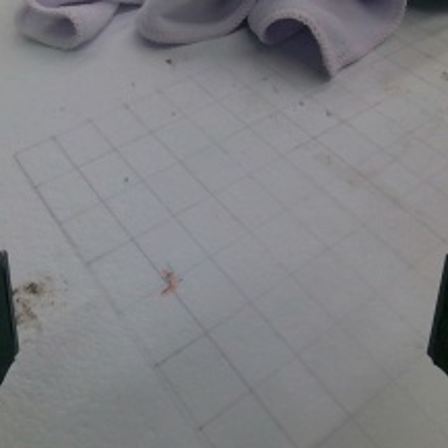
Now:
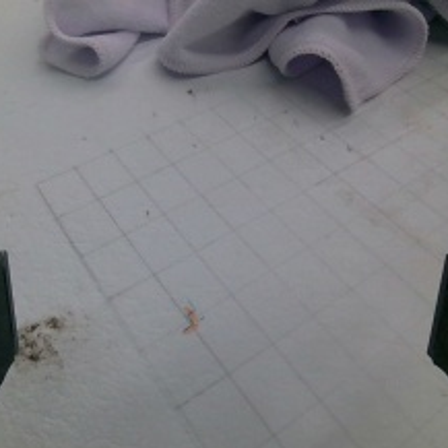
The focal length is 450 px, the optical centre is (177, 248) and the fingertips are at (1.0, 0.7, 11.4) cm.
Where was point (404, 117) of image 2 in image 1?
[384, 82]
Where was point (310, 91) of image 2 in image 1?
[290, 59]
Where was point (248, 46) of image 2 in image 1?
[228, 14]
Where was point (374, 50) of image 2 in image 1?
[354, 15]
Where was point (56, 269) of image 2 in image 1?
[35, 236]
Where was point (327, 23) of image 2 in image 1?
out of view
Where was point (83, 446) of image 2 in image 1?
[63, 406]
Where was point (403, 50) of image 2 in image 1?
[383, 15]
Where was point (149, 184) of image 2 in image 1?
[128, 152]
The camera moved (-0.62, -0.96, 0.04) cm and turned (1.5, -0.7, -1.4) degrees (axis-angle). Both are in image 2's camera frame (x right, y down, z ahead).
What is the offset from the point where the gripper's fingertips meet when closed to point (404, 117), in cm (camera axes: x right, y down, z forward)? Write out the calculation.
In image 1: (384, 82)
Lens distortion: small
Corrected for the turn = (384, 82) rotated by (-1.5, 0.7, 1.4) degrees = (393, 99)
Disparity in y = 99 − 117 = -18 px
Pixels from centre = 99 − 248 = -149 px
Depth = (focal length × move down − pixels from centre × move ahead) ÷ disparity = (450 × (-0.96) − (-149) × 0.04) ÷ (-18) = (-432 − (-5.96)) ÷ (-18) = -426.04 ÷ (-18) = 23.7 cm
Right of the camera = (x − centre x) × depth ÷ focal length = (404 − 177) × 23.7 ÷ 450 = 12.0 cm
Down from the camera = (y − centre y) × depth ÷ focal length = (117 − 248) × 23.7 ÷ 450 = -6.9 cm
From the fingertips = (right, down, depth) − fingertips = (12.0, -6.9, 23.7) − (1.0, 0.7, 11.4) = (11.0, -7.6, 12.3) cm
Between the fingers? no
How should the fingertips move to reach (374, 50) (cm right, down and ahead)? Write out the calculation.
In image 1: (354, 15)
Lens distortion: small
Corrected for the turn = (354, 15) rotated by (-1.5, 0.7, 1.4) degrees = (363, 33)
Disparity in y = 33 − 50 = -17 px
Pixels from centre = 33 − 248 = -215 px
Depth = (focal length × move down − pixels from centre × move ahead) ÷ disparity = (450 × (-0.96) − (-215) × 0.04) ÷ (-17) = (-432 − (-8.6)) ÷ (-17) = -423.4 ÷ (-17) = 24.9 cm
Right of the camera = (x − centre x) × depth ÷ focal length = (374 − 177) × 24.9 ÷ 450 = 10.9 cm
Down from the camera = (y − centre y) × depth ÷ focal length = (50 − 248) × 24.9 ÷ 450 = -11.0 cm
From the fingertips = (right, down, depth) − fingertips = (10.9, -11.0, 24.9) − (1.0, 0.7, 11.4) = (9.9, -11.7, 13.5) cm
Between the fingers? no
